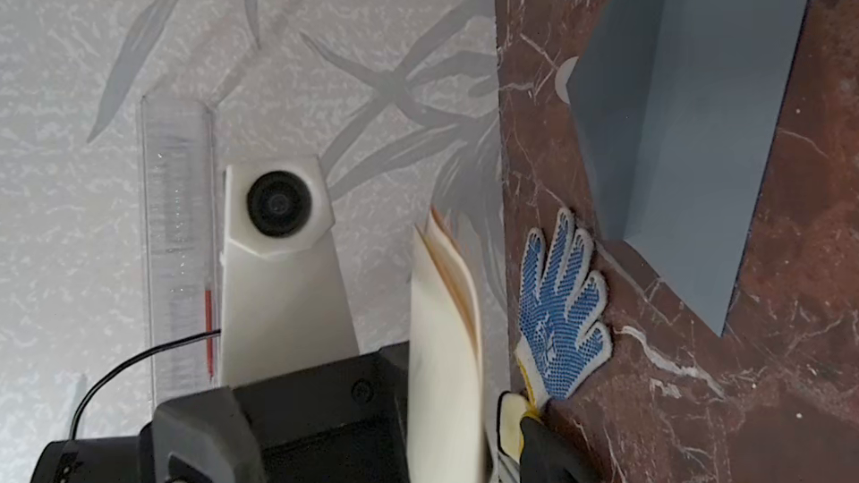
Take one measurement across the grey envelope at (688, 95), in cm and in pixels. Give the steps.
Physical span ≈ 12.5 cm
Edges: (575, 67), (777, 117)
Span in the image = √((777 − 575)² + (117 − 67)²) = 208 px
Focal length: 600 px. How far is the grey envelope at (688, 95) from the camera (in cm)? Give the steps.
Depth = focal length × physical span / span in the image = 600 × 12.5 / 208 = 36.1 cm
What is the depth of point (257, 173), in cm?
20.9
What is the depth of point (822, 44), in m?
0.28
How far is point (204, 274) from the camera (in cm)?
67.5
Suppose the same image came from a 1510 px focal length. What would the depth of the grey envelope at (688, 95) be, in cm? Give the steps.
Depth = focal length × physical span / span in the image = 1510 × 12.5 / 208 = 90.7 cm
